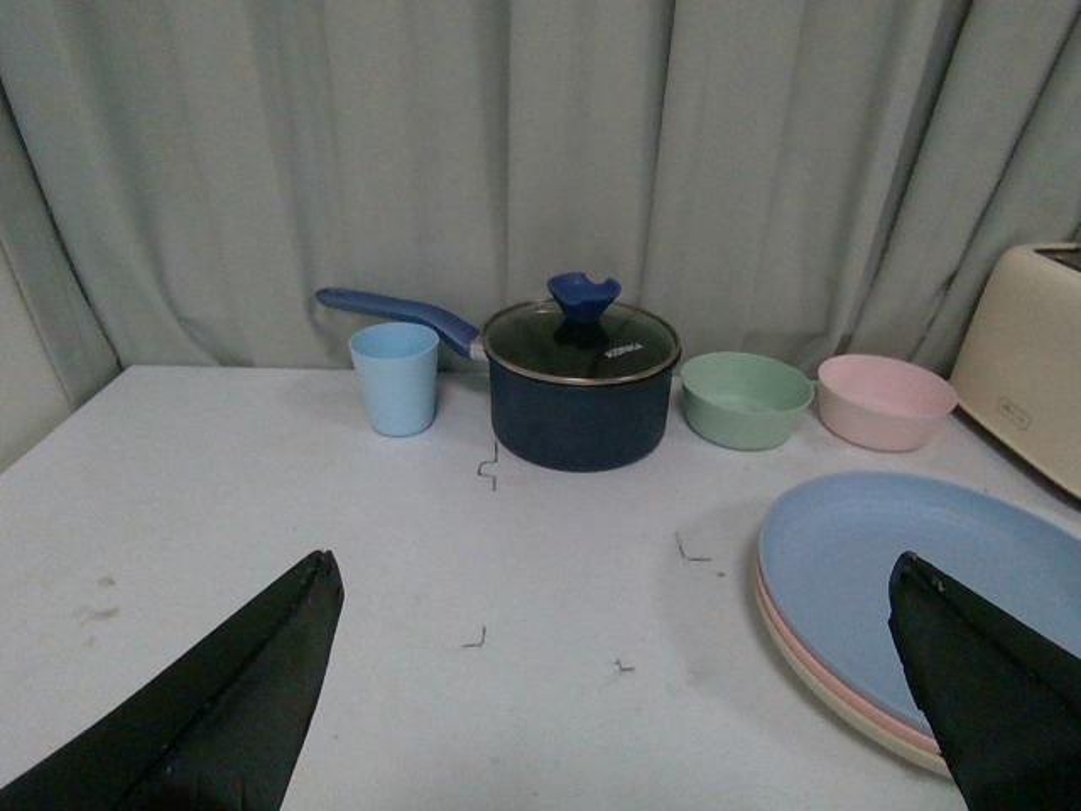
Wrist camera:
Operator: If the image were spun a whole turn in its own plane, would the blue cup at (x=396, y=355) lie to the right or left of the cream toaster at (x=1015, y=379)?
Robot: Left
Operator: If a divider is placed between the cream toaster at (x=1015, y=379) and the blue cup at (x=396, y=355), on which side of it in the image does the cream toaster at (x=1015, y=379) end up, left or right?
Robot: Right
